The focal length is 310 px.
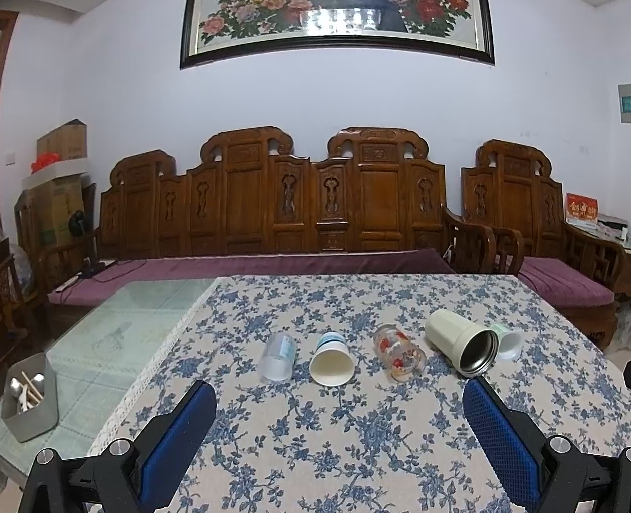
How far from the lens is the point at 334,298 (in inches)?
30.86

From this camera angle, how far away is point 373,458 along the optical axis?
0.323 m

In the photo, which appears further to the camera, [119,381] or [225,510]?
[119,381]

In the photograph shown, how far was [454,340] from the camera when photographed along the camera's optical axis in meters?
0.460

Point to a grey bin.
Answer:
(30, 407)

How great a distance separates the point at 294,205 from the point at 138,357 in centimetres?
116.5

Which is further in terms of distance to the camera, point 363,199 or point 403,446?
point 363,199

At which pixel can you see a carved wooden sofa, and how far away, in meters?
(281, 219), 1.592 meters

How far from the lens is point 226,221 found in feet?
5.310

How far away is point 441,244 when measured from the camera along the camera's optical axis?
1511 millimetres

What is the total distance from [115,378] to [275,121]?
1455 millimetres

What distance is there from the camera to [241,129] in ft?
5.143

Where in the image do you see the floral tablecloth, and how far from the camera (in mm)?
(341, 455), 332 mm

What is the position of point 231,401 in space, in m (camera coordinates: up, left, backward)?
(-0.223, 0.137, -0.434)

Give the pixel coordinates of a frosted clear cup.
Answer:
(278, 357)

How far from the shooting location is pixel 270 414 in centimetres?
40.9

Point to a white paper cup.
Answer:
(332, 361)

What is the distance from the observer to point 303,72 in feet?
4.834

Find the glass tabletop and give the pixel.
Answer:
(131, 325)

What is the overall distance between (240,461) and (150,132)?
1914 mm

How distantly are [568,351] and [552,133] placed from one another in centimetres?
159.4

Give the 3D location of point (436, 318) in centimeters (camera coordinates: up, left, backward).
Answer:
(-11.2, -22.7, -53.6)

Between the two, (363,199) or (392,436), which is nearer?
(392,436)
